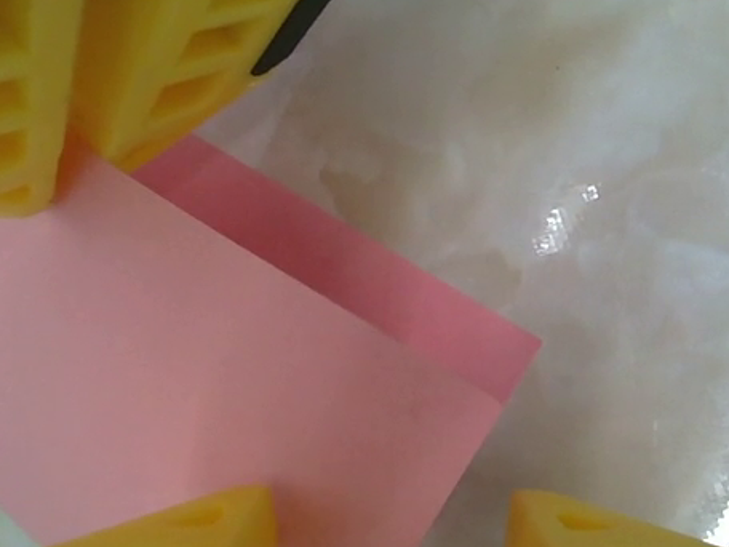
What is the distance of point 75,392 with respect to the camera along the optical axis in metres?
0.106

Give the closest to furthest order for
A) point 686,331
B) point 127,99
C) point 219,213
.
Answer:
point 127,99
point 686,331
point 219,213

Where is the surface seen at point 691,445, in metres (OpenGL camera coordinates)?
(0.058, -0.030, -0.108)

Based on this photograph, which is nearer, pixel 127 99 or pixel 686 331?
pixel 127 99

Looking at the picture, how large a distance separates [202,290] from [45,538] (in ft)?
0.181

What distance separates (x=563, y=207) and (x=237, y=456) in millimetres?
73

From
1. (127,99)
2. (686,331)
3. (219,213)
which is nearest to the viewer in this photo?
(127,99)

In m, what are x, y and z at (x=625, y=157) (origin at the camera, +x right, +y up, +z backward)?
(0.048, 0.021, -0.114)

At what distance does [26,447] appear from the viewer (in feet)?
0.362

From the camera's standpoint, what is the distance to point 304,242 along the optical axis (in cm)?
12.9

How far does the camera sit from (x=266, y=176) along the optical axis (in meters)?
0.133

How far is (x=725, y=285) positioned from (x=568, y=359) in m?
0.030

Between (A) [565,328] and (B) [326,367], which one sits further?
(A) [565,328]

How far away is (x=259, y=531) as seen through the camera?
84mm

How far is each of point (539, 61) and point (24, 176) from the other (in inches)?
3.54

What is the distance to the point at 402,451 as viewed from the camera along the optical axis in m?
0.090

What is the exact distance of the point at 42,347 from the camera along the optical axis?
0.352ft

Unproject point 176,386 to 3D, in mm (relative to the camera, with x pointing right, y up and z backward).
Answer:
(-29, -18, -99)

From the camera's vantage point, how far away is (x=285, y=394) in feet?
0.310

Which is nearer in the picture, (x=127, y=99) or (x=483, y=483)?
(x=127, y=99)

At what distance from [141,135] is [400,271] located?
0.176ft

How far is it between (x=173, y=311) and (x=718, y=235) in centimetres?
9.4

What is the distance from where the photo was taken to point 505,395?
117 mm
